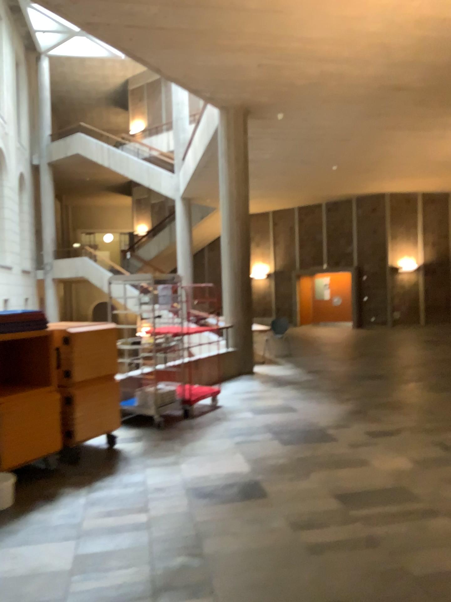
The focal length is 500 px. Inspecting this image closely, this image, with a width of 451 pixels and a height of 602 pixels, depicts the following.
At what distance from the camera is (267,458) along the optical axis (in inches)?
179

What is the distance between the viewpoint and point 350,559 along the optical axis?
2844 mm

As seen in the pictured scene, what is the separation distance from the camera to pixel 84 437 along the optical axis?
15.3 feet

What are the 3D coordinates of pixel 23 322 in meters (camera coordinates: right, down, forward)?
(-1.75, 0.20, 4.28)

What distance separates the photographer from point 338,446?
474 cm

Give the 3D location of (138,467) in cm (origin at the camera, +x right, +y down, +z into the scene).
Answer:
(-78, 150, 442)

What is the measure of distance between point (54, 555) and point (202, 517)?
3.22 ft

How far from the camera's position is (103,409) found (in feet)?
16.1

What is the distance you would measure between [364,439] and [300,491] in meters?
1.32

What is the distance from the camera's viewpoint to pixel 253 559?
288cm

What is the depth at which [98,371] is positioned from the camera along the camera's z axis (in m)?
4.85

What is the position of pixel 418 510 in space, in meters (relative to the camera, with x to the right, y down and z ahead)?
(1.34, 1.47, 3.45)

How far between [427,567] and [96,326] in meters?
3.34

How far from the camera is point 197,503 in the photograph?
3664 mm

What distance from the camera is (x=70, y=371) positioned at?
4562 millimetres
